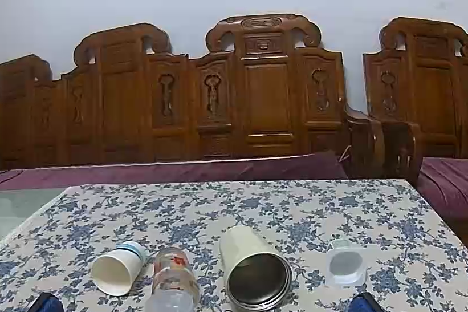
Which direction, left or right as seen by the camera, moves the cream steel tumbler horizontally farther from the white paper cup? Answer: right
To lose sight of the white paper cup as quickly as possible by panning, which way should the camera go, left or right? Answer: right
